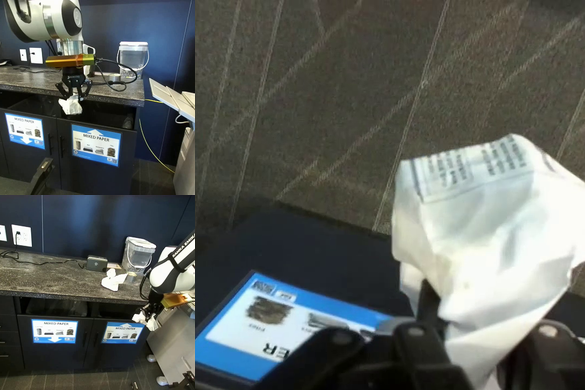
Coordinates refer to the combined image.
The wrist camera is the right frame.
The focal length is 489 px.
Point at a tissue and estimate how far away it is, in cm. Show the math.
Location: (488, 234)
Opposite edges: (392, 211), (555, 302)
Apparent span = sqrt((555 - 392)**2 + (302 - 211)**2) = 187 px
True span ~ 5.2 cm
Distance from the camera = focal length * true span / apparent span = 489 * 5.2 / 187 = 13.6 cm
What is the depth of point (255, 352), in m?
0.47
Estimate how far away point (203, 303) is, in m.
0.53
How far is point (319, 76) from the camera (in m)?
1.02
